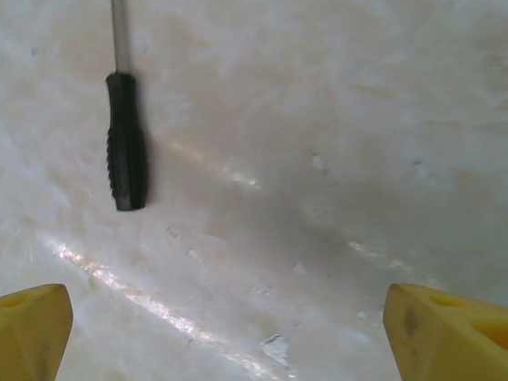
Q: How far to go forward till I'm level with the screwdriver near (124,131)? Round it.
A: Around 11 cm to go.
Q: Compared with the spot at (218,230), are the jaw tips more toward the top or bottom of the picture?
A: The jaw tips are nearer the bottom of the picture than the spot at (218,230).
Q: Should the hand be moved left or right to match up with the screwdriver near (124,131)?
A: It's left for the screwdriver near (124,131).
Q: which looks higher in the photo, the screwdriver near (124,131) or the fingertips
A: In the photo, the screwdriver near (124,131) appears higher than the fingertips.
